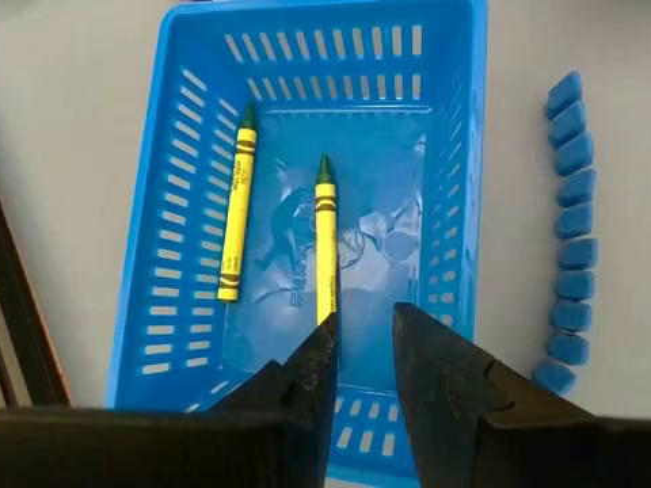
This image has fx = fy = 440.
Can you tell how far the surface at [474, 195] is from the camera?
(A) 13 centimetres
(B) 22 centimetres
(C) 39 centimetres
(A)
camera to the surface at [419, 327] distance pls
(A) 9 centimetres
(B) 19 centimetres
(A)
Between the blue tray at pixel [187, 161] and the surface at [19, 167], which is nearer the lens?
(A) the blue tray at pixel [187, 161]
(B) the surface at [19, 167]
(A)
Camera distance of the surface at [176, 156]?
(A) 8 centimetres
(B) 16 centimetres
(B)
